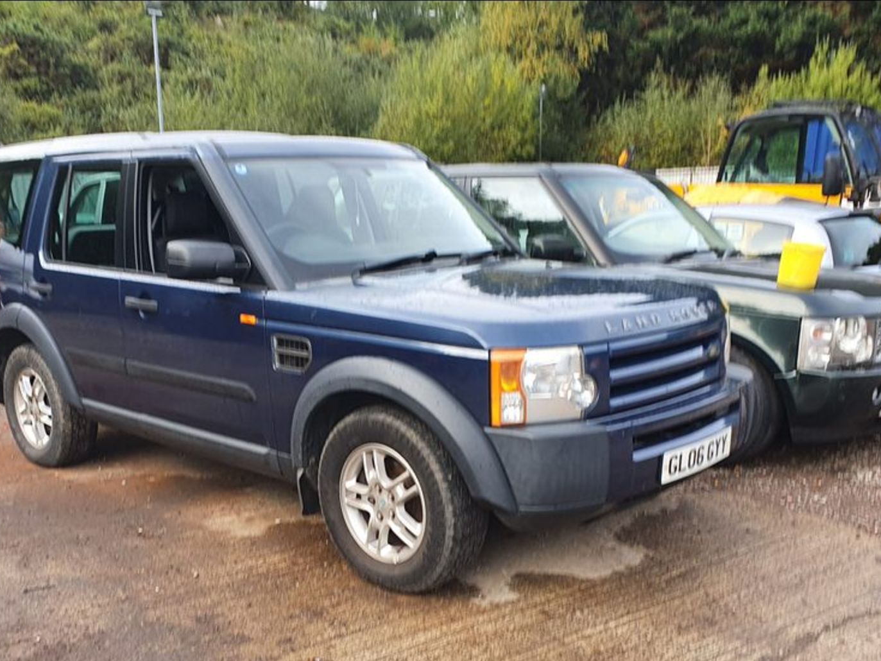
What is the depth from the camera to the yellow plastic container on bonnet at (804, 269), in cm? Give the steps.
Edge pixels: (801, 242), (801, 290)
Actual span parallel to the image plane ≈ 29.1 cm
Span in pixels = 290 - 242 = 48 px
Focal length ≈ 930 px
Distance = focal length * actual span / span in pixels = 930 * 29.1 / 48 = 563.8 cm
